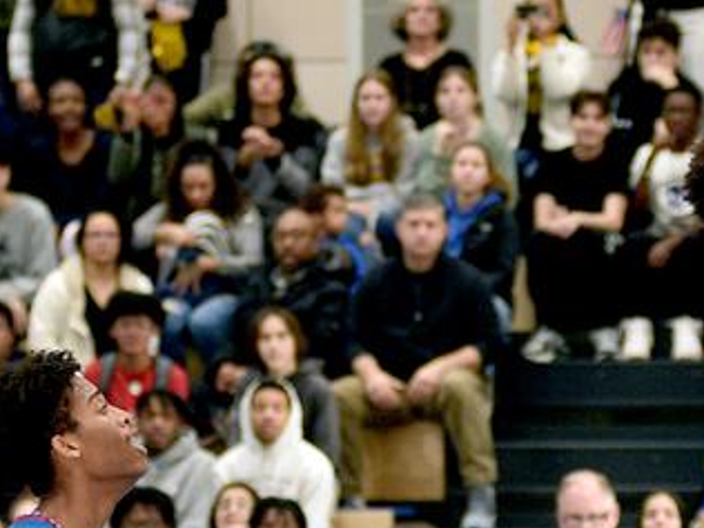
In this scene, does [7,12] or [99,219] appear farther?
[7,12]

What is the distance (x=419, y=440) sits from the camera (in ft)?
43.4

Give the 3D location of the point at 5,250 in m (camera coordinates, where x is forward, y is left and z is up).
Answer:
(14.48, 1.76, 0.07)

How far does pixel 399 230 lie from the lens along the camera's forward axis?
13.2 m

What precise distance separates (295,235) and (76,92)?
1.97 metres

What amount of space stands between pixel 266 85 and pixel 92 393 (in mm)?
9664

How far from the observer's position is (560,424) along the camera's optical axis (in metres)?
13.9

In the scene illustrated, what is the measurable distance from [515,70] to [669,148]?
57.3 inches

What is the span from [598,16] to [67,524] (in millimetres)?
11977

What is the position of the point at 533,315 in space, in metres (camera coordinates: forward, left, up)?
(14.65, -0.94, -0.26)

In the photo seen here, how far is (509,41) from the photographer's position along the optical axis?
1533cm

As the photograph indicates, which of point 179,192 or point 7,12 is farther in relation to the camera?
point 7,12

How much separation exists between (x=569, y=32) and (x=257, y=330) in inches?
139

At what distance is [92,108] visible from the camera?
52.1 ft

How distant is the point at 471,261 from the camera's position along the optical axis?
45.5ft

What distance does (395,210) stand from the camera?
1411cm

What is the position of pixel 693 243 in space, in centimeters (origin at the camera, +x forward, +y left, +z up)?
(1378, -166, 10)

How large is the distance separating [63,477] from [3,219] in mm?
9265

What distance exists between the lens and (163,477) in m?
12.4

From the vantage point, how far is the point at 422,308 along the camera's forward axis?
13186 millimetres
